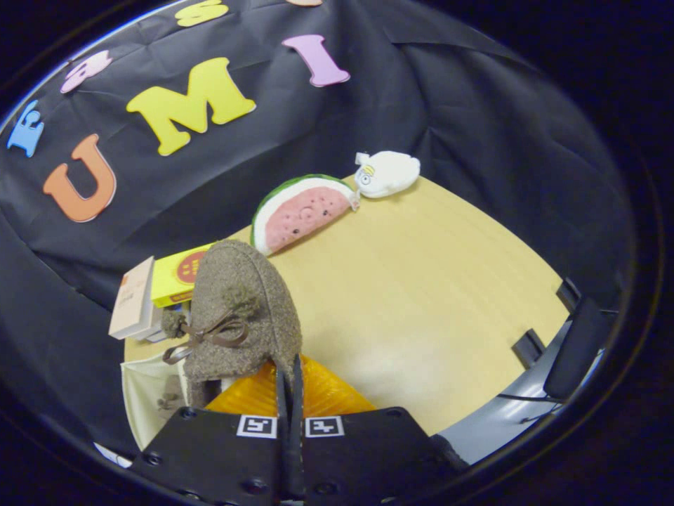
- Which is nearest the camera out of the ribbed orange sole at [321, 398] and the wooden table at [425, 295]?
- Pretty sure it's the ribbed orange sole.
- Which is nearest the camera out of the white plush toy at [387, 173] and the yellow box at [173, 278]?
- Pretty sure it's the yellow box.
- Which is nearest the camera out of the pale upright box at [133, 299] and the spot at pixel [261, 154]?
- Pretty sure it's the pale upright box at [133, 299].
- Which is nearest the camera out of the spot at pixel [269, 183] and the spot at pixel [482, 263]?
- Pretty sure it's the spot at pixel [482, 263].
